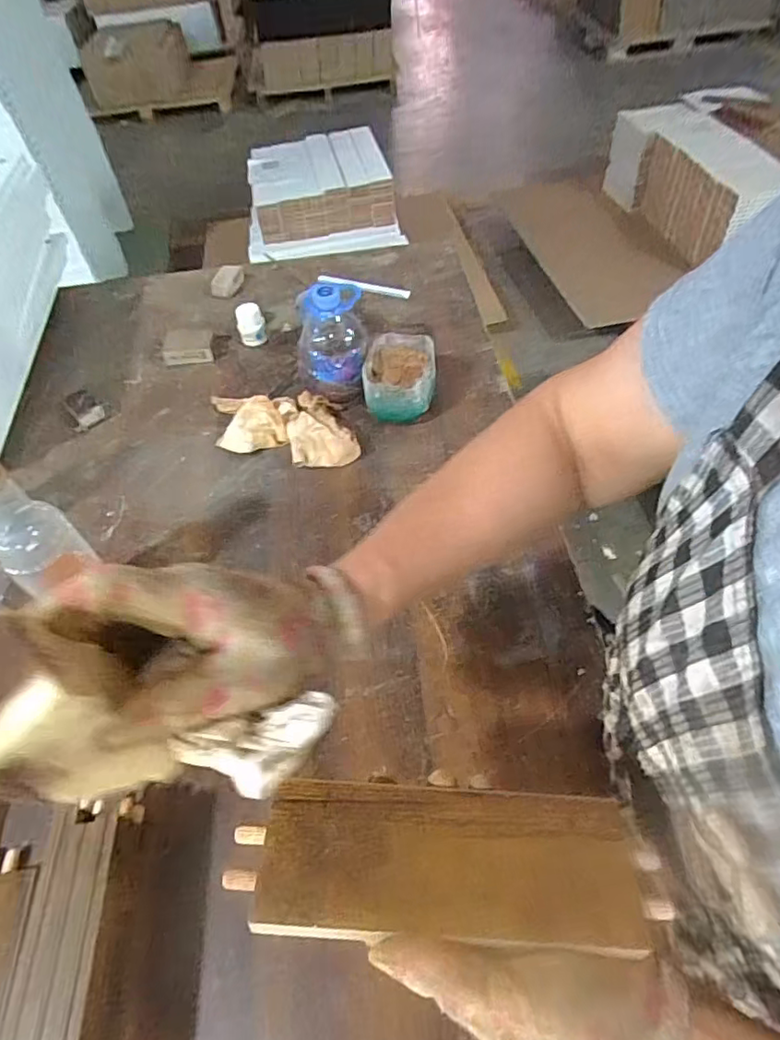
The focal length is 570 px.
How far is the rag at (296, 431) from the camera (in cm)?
71.2
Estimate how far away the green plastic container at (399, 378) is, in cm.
72.0
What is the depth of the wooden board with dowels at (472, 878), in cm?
27.5
